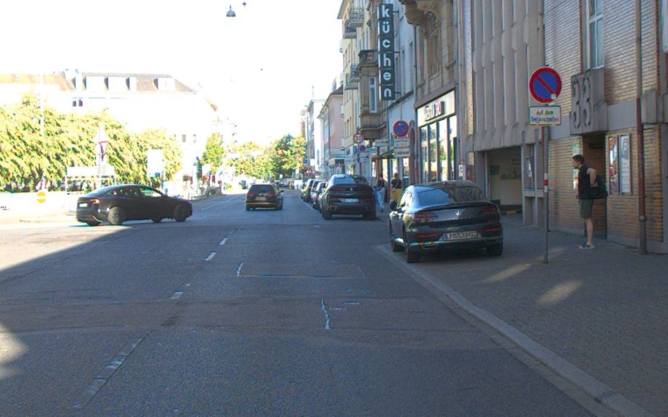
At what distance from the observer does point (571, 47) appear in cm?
2183

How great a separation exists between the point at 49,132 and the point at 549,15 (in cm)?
5934

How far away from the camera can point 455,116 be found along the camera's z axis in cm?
3645

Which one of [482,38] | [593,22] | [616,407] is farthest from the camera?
[482,38]

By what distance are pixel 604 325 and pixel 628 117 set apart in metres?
9.15

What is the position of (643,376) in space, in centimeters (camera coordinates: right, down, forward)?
(245, 127, 795)

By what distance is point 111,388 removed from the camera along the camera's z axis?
288 inches

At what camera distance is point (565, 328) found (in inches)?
406

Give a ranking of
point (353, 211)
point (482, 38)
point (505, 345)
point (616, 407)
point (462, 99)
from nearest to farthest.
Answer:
point (616, 407) → point (505, 345) → point (482, 38) → point (462, 99) → point (353, 211)

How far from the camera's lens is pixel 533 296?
1289 centimetres

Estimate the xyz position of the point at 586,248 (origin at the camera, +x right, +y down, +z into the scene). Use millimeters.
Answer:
(4703, 706, 18613)

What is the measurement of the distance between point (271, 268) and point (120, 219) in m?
19.7

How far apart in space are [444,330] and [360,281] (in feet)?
16.3

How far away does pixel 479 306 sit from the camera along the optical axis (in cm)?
1250

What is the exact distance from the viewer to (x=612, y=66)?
19.3 metres

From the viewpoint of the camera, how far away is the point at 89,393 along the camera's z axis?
280 inches

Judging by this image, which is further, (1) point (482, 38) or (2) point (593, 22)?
(1) point (482, 38)

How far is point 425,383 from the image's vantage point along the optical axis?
312 inches

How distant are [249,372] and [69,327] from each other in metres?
3.31

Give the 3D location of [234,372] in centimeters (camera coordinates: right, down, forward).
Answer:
(-82, 128, 808)

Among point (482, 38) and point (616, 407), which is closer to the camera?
point (616, 407)

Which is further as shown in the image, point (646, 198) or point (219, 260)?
point (219, 260)

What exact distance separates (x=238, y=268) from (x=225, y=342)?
7823 mm
